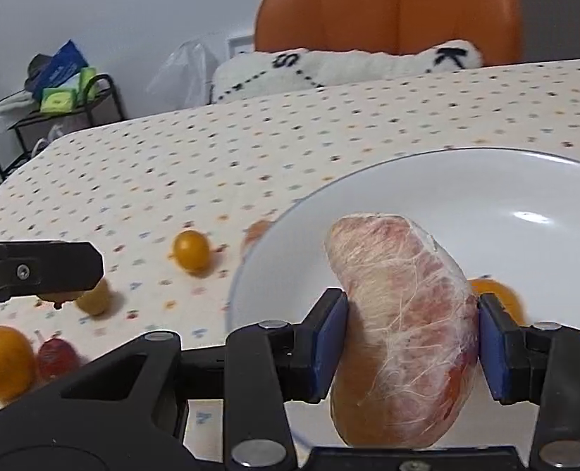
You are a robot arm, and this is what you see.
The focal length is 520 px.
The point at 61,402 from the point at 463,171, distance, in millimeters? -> 260mm
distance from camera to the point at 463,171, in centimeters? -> Looks like 28.6cm.
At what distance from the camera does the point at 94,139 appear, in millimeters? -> I'd estimate 582mm.
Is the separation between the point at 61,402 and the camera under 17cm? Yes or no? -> Yes
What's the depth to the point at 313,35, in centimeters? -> It's about 84.9cm away.
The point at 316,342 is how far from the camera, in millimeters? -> Roughly 106mm from the viewpoint.
